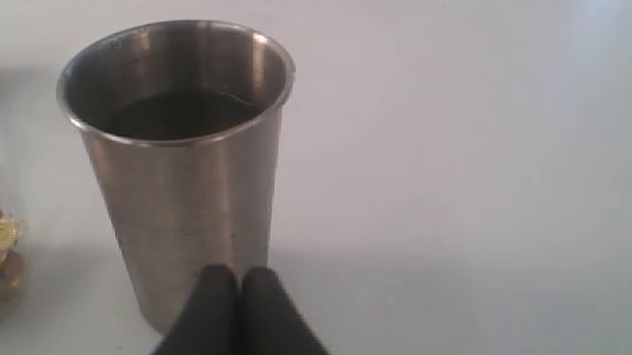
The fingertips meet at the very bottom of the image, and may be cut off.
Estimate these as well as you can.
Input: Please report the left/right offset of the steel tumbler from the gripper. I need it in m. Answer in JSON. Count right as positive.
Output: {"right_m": -0.017}
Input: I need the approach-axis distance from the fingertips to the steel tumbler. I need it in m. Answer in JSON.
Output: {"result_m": 0.102}
